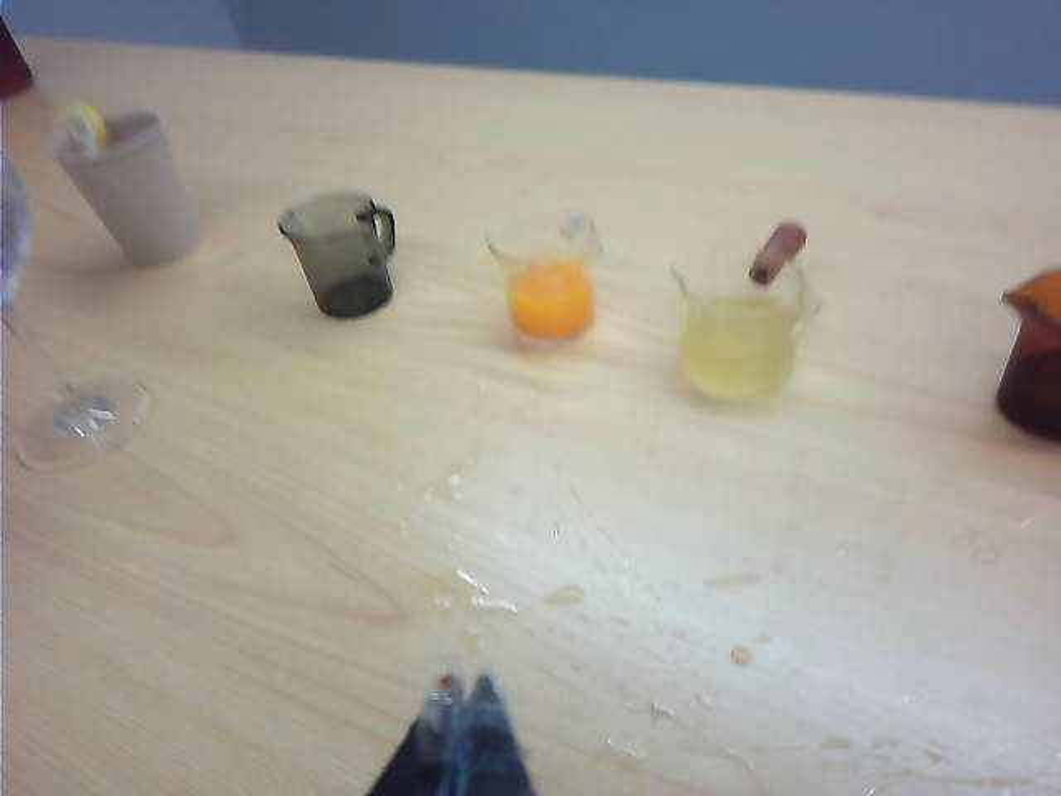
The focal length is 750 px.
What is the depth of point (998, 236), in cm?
46.7
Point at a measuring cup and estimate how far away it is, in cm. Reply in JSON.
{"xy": [741, 330], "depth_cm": 37.1}
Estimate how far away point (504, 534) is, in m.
0.341
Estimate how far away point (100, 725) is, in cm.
29.5
